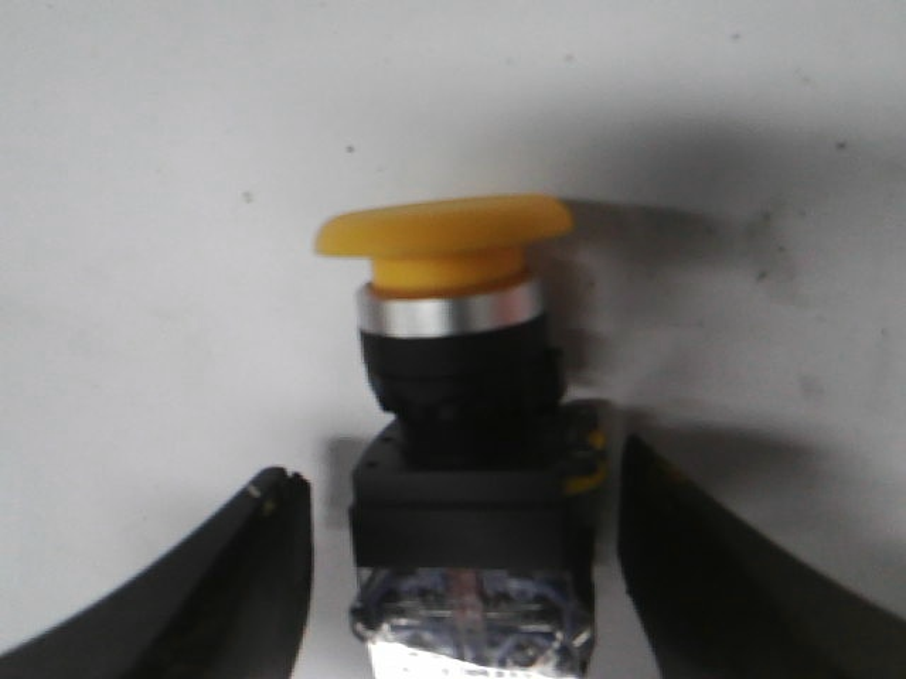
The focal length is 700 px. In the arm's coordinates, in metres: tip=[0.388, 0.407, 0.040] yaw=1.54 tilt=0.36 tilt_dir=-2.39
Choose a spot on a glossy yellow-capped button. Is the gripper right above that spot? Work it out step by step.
Glossy yellow-capped button: pixel (460, 426)
Where the gripper would land: (466, 514)
Gap right in the picture ≈ 0.003 m
Gap up in the picture ≈ 0.019 m
Picture right, in the arm's axes = (cos(yaw), sin(yaw)) = (cos(1.54), sin(1.54)) = (0.031, 1.000)
Picture up, in the arm's axes = (-sin(yaw), cos(yaw)) = (-1.000, 0.031)
Move = gap right × picture right + gap up × picture up = 0.003 × (0.031, 1.000) + 0.019 × (-1.000, 0.031) = (-0.019, 0.004) m
Target = tip + move = (0.388, 0.407) + (-0.019, 0.004) = (0.369, 0.411) m
Length of the move = √((-0.019)² + 0.004²) = 0.019 m
Lined up (within 0.02 m)? 0.019 < 0.02, so yes
